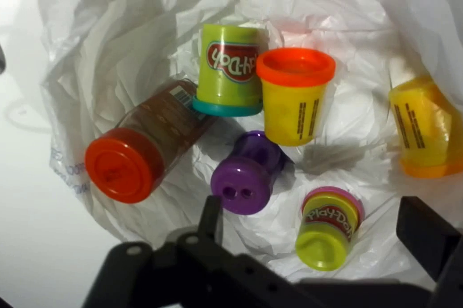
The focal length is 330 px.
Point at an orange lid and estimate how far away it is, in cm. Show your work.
Location: (124, 160)
Opposite edges: (98, 138), (151, 191)
Apparent size = √((151 - 98)² + (191 - 138)²) = 75 px
Real size ≈ 4.1 cm
Distance = focal length · real size / apparent size = 330 · 4.1 / 75 = 18.0 cm
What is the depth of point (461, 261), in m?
0.096
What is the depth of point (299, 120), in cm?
21.4
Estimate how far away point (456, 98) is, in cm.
16.8
